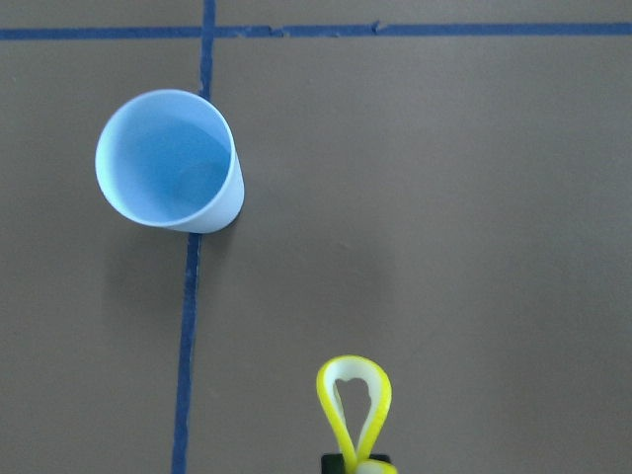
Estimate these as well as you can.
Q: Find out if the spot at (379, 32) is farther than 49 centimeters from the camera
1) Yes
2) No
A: 2
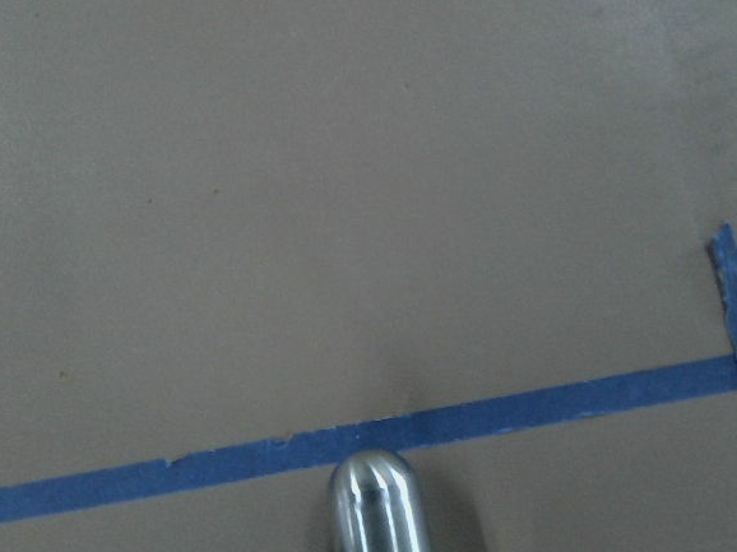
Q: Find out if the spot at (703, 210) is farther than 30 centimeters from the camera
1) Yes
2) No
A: 2
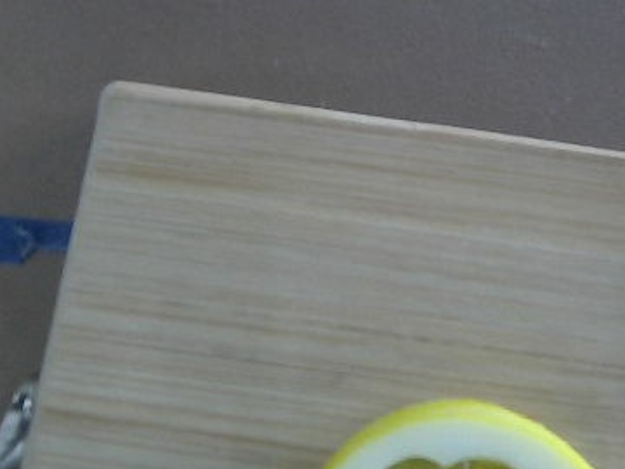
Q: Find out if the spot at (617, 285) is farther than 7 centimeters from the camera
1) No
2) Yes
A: 2
